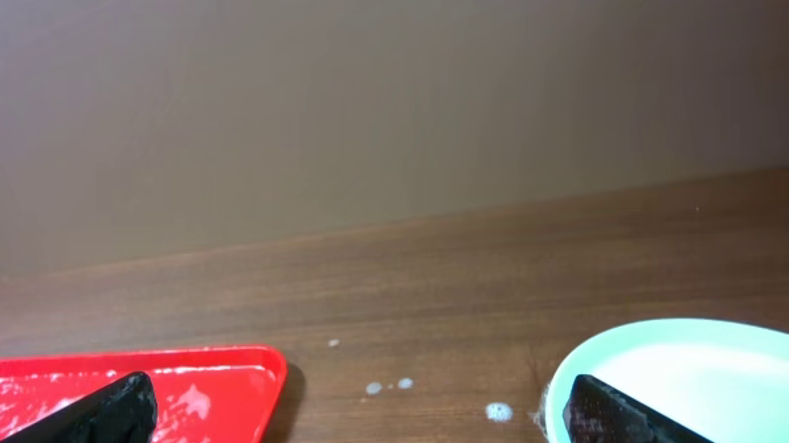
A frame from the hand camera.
1. Estimate the straight-line distance from the gripper tips to the tray at [216, 382].
13.1 inches
